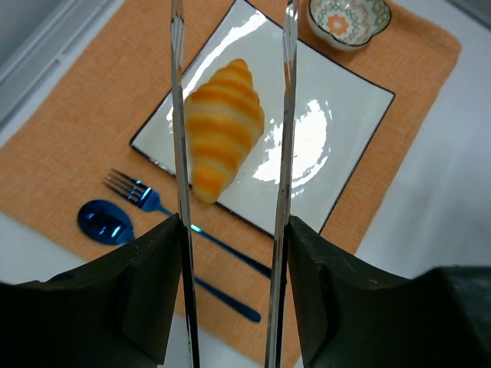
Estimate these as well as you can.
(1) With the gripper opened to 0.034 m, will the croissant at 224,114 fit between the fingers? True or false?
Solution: false
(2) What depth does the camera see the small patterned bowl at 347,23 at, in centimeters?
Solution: 37.1
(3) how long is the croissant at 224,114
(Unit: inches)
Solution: 4.6
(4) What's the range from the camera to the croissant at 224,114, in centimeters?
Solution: 28.4
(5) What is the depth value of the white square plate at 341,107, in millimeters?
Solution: 343
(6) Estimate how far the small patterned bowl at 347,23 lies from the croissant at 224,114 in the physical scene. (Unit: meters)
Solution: 0.216
